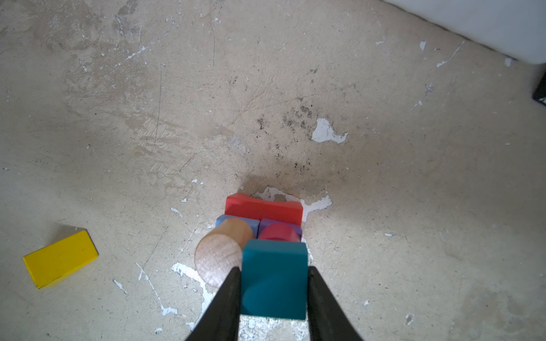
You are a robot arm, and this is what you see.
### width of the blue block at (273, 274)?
2.9 cm

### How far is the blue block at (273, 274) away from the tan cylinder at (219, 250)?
3.5 cm

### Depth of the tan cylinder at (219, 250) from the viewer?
10.3 cm

